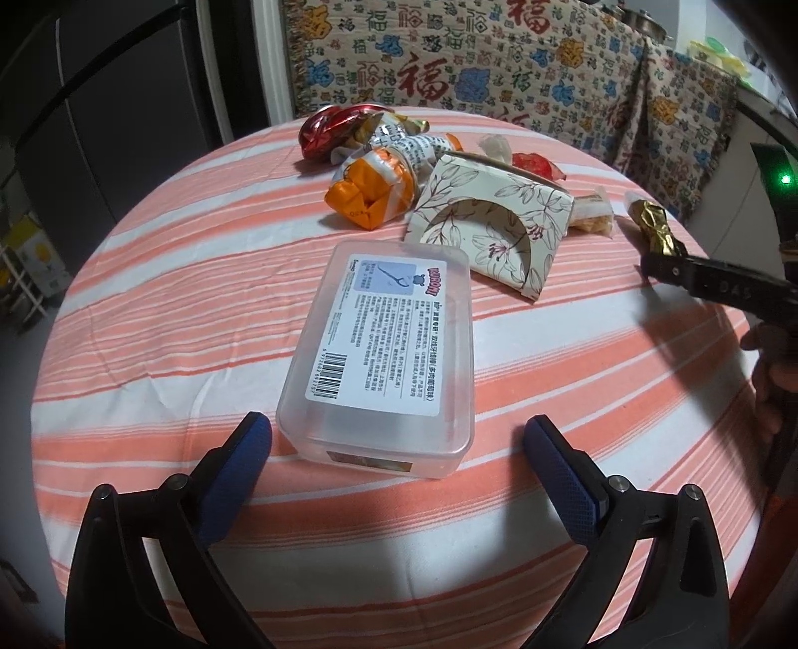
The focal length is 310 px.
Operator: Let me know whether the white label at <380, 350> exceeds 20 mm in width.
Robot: yes
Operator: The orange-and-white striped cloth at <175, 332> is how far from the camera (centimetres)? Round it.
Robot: 13 cm, roughly.
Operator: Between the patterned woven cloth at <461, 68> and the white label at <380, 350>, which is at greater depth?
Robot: The farther one is the patterned woven cloth.
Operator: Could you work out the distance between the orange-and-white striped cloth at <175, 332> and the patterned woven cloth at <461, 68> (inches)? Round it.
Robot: roughly 29 in
